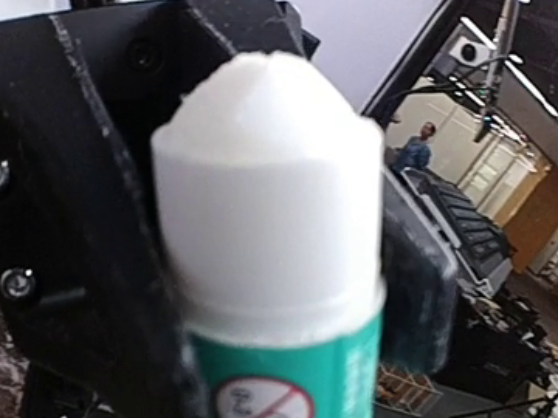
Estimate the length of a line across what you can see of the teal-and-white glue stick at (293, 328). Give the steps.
Actual span ≈ 1.9 cm
Edges: (191, 329), (380, 328)
Span in pixels = √((380 − 191)² + (329 − 328)²) = 189 px
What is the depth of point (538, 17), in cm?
399.7
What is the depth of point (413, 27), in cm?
66.8
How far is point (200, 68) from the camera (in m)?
0.096
